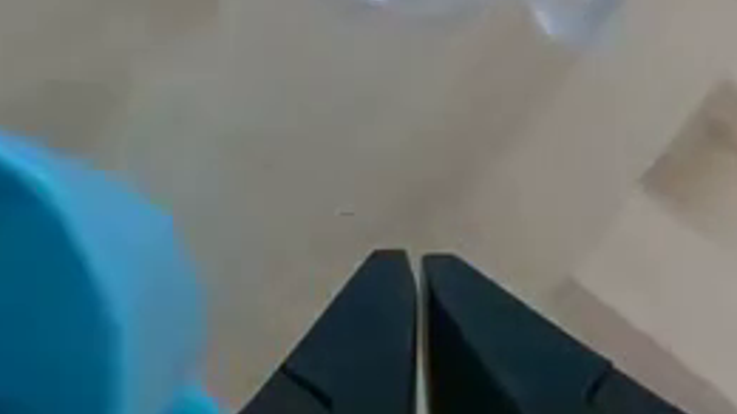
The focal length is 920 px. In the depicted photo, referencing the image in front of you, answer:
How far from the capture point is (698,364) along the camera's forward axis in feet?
1.267

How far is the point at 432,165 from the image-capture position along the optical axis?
24.3 centimetres

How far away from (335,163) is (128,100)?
0.189 feet

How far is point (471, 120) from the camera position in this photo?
24.2 cm

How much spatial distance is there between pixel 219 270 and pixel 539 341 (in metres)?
0.170

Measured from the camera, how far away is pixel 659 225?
0.387 m

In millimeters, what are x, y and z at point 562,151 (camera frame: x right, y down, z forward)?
(50, -15, 242)

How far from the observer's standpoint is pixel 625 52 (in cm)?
24.1

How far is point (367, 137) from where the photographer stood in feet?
0.797

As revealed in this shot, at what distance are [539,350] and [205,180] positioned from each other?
174mm

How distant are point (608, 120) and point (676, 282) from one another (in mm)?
167

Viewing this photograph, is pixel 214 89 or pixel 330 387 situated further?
pixel 214 89

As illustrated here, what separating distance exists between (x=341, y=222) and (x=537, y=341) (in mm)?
162

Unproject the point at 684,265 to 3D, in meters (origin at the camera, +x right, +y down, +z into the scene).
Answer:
(0.130, 0.023, 0.386)

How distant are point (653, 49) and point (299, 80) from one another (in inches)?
3.67

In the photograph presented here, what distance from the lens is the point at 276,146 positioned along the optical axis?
0.243m

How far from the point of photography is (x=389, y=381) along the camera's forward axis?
0.074 metres

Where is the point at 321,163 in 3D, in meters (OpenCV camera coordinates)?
(-0.012, -0.012, 0.243)

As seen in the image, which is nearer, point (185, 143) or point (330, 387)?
point (330, 387)

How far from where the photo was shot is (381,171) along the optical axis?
24.3cm
